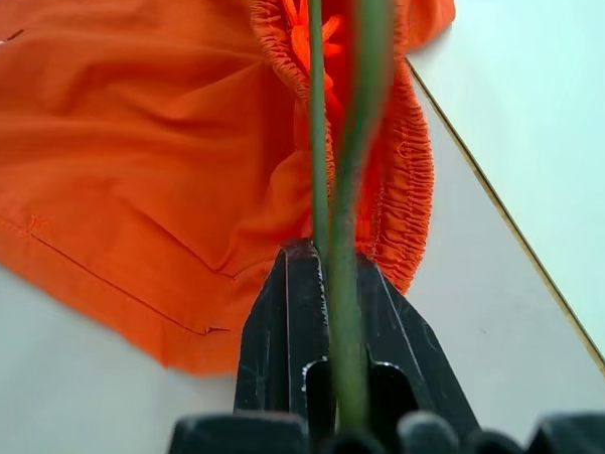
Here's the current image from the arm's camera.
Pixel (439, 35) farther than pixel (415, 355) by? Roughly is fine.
29 cm
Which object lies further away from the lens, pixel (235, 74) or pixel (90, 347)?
Pixel (235, 74)
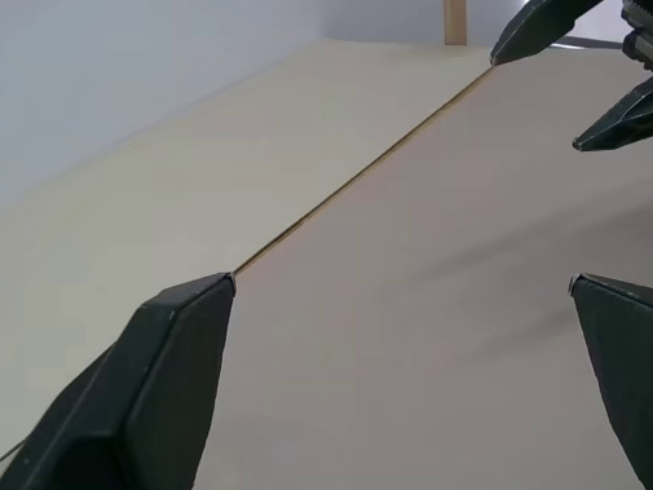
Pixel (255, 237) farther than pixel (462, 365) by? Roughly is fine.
16 cm
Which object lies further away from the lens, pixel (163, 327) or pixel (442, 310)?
Pixel (442, 310)
